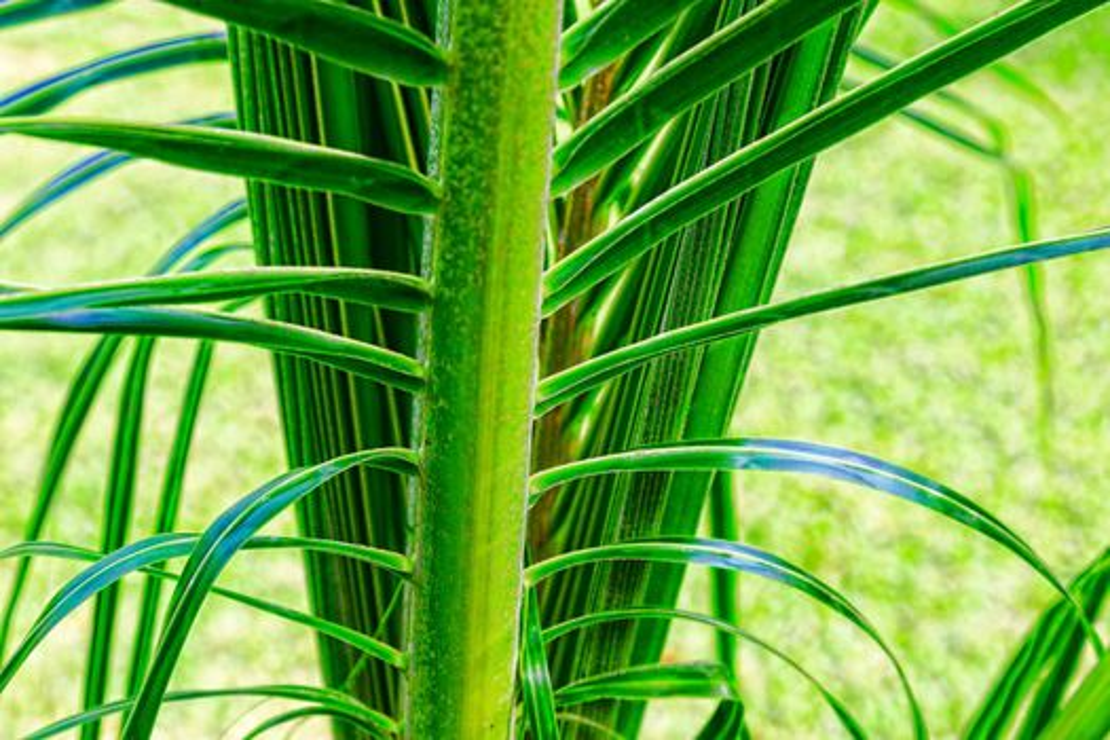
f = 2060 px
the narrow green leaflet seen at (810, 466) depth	89.2 cm
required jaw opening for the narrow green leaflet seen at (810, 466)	1.3 cm
